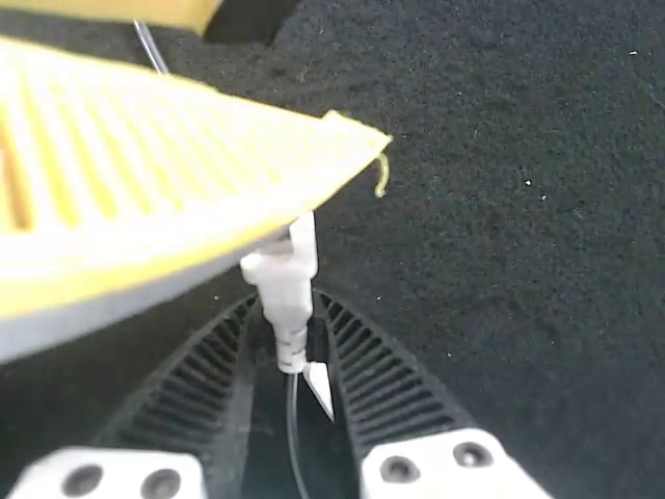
**Compute the depth of the spot at 422,296 in camera coordinates.**
6.8 inches

**The spot at 228,352 is how far from the camera?**
3.9 inches

**The spot at 335,38 — depth?**
7.2 inches

**For this photo, is the spot at 535,258 or the spot at 238,391 closer to the camera?**
the spot at 238,391

**closer to camera: the spot at 45,426 or the spot at 323,136?**
the spot at 323,136

**In the actual world, the spot at 45,426 is how far from the spot at 535,258?**
7.0 inches

